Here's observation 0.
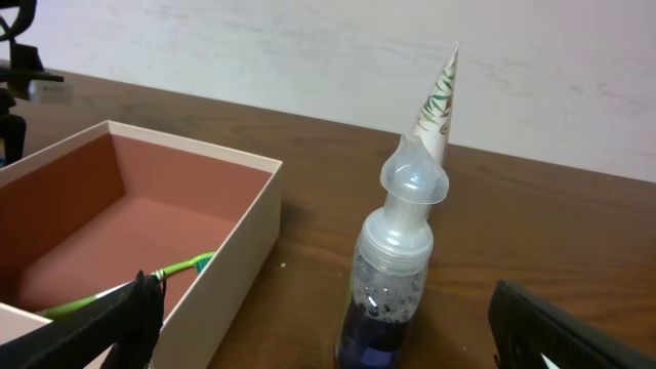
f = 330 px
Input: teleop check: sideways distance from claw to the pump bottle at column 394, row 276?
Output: Right by 4 cm.
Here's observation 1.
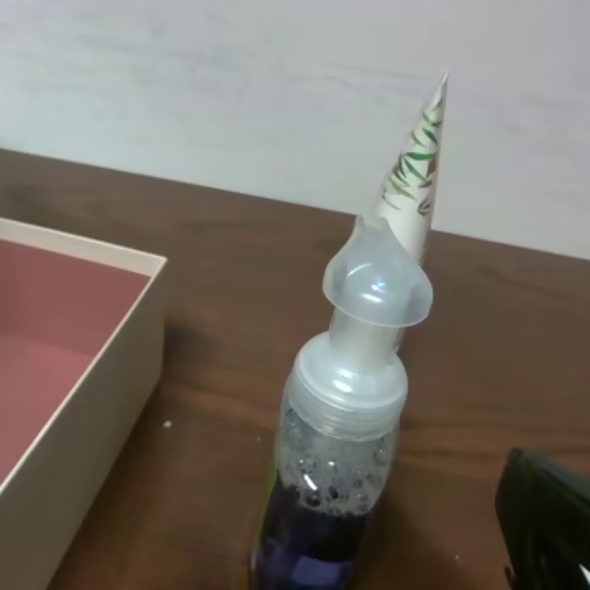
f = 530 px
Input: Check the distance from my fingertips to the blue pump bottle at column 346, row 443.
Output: 9 cm.
